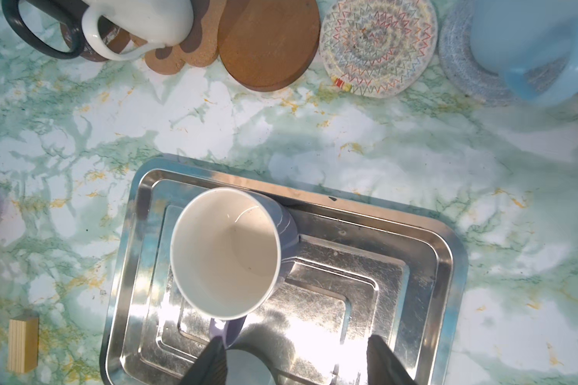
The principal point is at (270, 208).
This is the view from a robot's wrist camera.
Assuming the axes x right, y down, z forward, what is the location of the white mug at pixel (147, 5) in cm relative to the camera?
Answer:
(-12.4, -16.3, 22.7)
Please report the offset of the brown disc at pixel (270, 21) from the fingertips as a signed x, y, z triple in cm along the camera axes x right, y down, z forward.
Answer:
(-1.9, -22.7, 17.4)
